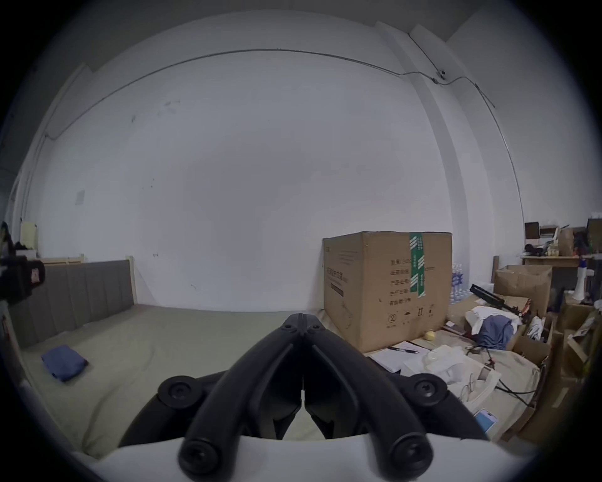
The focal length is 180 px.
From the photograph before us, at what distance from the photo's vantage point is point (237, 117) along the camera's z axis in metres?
1.17

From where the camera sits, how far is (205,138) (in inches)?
44.78

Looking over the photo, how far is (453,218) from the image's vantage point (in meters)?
1.44

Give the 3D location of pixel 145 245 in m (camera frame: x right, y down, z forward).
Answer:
(-1.218, 0.029, 1.047)

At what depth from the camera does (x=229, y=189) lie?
1.15m

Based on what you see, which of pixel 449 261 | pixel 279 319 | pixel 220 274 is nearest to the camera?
pixel 449 261

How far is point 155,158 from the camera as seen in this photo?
1.07 metres

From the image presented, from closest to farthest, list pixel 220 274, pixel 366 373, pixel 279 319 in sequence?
pixel 366 373 → pixel 279 319 → pixel 220 274

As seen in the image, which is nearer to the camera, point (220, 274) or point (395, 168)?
point (220, 274)

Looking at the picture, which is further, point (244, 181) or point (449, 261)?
point (244, 181)

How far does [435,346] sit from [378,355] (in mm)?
260

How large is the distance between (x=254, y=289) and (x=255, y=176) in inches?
30.68

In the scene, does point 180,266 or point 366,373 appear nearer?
point 366,373

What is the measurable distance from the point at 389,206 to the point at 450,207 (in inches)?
34.18

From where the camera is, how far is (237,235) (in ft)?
3.78

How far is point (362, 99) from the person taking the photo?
1322 mm

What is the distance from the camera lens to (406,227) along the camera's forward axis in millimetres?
1331

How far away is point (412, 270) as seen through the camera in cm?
64.4

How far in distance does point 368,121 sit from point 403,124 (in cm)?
46.0

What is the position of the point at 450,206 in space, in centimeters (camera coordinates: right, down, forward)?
(157.6, -37.4, 143.0)

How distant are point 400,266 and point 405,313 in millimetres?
214

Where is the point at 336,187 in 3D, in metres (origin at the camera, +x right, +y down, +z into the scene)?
(0.264, -0.397, 1.252)

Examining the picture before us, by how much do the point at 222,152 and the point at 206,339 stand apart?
123.0 cm
